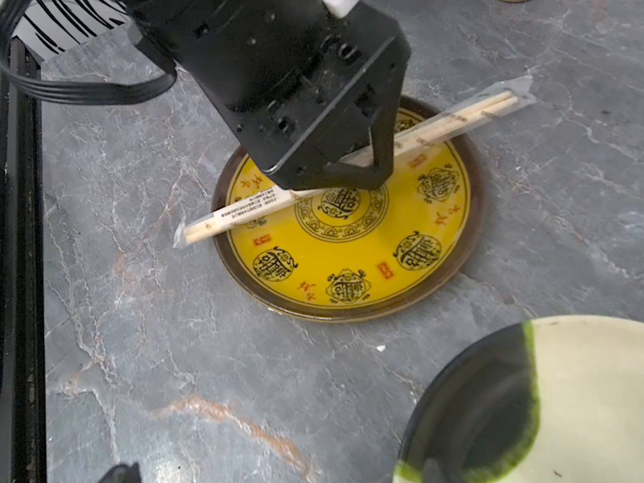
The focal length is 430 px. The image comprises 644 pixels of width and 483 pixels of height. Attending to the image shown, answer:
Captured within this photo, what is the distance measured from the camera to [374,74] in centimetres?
15.0

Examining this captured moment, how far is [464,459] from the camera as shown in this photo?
0.567ft

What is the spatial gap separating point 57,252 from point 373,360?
21.9cm

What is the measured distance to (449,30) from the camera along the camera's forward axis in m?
0.327

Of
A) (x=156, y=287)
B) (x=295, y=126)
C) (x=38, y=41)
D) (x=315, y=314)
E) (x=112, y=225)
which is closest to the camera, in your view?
(x=295, y=126)

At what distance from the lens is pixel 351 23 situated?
15.8 cm

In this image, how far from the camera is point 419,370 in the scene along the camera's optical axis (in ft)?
0.662

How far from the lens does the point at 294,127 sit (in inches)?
6.05

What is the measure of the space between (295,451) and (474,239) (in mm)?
123

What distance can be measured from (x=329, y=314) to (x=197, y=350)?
74 mm

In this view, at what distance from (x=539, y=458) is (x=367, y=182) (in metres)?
0.132

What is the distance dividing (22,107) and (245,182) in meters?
0.275

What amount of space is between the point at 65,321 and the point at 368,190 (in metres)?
0.193

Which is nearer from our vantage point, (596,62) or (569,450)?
(569,450)

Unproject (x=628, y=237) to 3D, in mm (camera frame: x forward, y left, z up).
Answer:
(221, -145, 2)

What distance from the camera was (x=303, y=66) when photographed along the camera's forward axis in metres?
0.157

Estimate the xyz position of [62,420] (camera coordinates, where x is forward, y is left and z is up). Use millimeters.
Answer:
(212, 136, -87)

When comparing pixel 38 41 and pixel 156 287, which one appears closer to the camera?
pixel 156 287

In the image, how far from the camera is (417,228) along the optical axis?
0.775 ft

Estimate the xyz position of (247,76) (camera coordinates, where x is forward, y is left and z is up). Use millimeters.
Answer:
(151, 27, 55)

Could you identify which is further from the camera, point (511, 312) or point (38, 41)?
point (38, 41)

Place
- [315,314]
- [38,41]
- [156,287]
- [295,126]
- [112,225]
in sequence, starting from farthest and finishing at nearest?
[38,41], [112,225], [156,287], [315,314], [295,126]

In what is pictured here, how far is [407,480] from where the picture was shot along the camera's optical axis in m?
0.164
